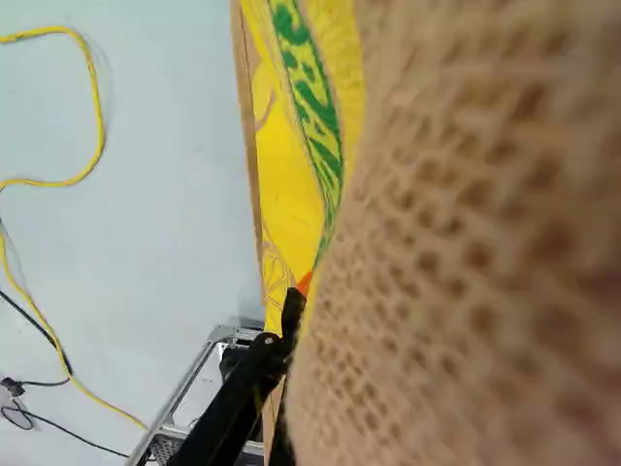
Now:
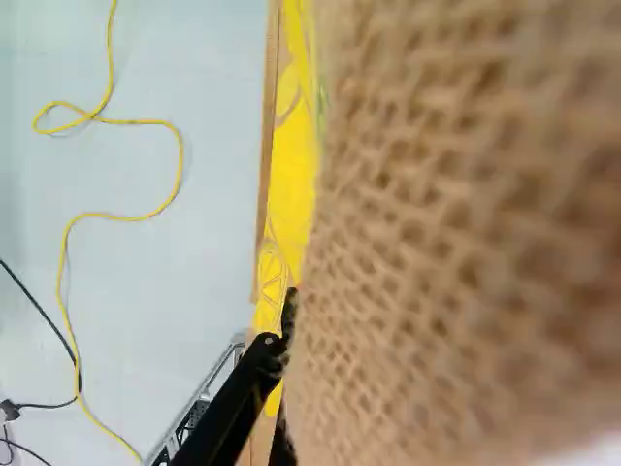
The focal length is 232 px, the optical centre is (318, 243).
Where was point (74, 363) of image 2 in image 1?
[54, 346]
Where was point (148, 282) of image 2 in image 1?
[104, 263]
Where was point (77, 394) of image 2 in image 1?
[68, 375]
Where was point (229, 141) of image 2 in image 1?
[160, 47]
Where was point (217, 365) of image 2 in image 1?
[186, 377]
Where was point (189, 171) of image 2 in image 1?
[113, 106]
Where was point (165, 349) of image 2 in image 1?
[144, 335]
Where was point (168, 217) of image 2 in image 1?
[103, 179]
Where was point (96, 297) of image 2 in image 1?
[52, 281]
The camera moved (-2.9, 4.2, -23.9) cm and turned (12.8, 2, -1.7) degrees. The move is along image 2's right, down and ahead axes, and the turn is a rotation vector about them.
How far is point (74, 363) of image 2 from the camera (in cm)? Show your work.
Same point in image 1: (54, 346)
Lens distortion: too large to triangulate
Depth by eye ≈ 99.4 cm
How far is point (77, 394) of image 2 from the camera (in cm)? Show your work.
Same point in image 1: (68, 375)
Lens distortion: too large to triangulate
Depth by eye ≈ 103.0 cm
